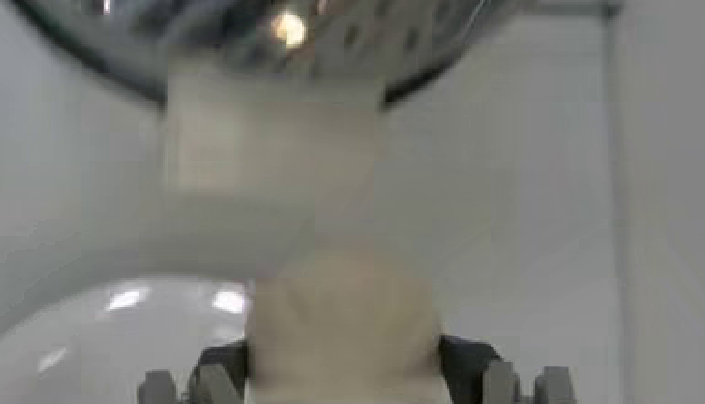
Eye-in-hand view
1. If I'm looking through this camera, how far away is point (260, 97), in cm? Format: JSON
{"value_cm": 22.8}
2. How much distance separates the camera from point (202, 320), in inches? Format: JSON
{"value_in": 15.3}
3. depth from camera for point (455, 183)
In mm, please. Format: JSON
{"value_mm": 468}
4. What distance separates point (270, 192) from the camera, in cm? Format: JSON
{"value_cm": 23.4}
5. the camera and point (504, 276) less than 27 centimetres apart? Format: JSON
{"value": false}
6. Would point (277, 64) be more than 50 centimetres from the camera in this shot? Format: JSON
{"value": false}
